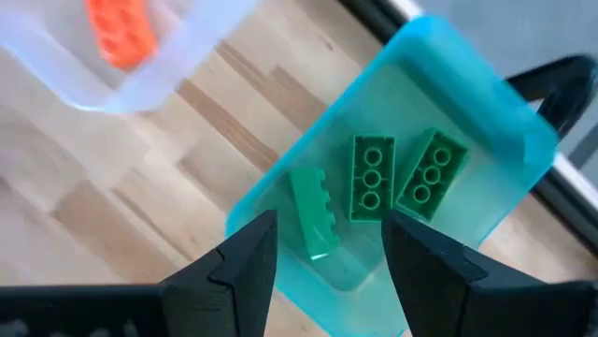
[request] Considering the gripper fingers open to 4cm, is the green brick near (312, 197) narrow enough to fit between them?
A) No
B) Yes
[reply] B
[request] Is the green block near (372, 168) narrower than a width of 5cm?
A) No
B) Yes
[reply] B
[request] How do I get the green block near (372, 168) to the location of the green brick near (312, 197)? Answer in camera directions: left/right, up/down, forward/back.
A) left 4.5cm / up 2.0cm / back 1.5cm
B) right 4.5cm / up 2.0cm / back 1.5cm
C) right 4.5cm / down 2.0cm / back 1.5cm
D) left 4.5cm / down 2.0cm / back 1.5cm
[reply] D
